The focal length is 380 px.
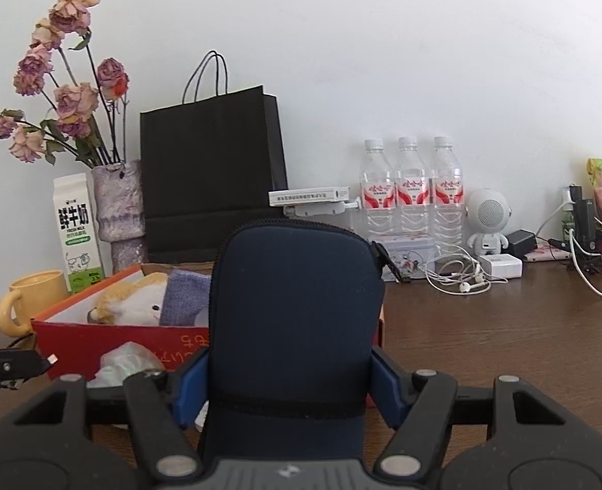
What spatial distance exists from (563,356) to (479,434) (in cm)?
14.8

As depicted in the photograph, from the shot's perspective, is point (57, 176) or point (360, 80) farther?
point (57, 176)

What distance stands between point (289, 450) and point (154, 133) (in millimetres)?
645

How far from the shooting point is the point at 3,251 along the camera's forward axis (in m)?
0.88

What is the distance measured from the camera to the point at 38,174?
0.81 meters

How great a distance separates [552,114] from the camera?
24.07 inches

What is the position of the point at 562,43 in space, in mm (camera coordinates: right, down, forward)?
(551, -430, 576)

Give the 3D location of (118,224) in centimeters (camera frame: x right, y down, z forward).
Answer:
(-34.4, -4.1, 66.2)

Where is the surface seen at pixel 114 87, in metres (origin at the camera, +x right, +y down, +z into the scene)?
(-0.288, -0.250, 0.509)

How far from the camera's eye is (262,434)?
0.378ft

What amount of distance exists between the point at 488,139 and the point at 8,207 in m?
1.21

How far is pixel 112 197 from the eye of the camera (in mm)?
652

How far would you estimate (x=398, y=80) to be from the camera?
65.5 cm

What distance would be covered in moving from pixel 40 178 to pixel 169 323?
0.80 meters

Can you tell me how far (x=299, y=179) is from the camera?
716 mm

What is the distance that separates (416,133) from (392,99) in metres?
0.08

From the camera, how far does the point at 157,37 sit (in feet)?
2.32

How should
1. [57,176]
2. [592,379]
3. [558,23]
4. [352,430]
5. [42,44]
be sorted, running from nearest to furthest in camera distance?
1. [352,430]
2. [592,379]
3. [42,44]
4. [558,23]
5. [57,176]

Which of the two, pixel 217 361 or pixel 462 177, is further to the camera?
pixel 462 177

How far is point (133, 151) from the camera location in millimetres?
752

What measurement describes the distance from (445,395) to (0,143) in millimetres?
1216

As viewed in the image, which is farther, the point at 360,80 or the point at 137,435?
the point at 360,80

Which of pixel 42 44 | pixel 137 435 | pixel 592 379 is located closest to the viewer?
pixel 137 435
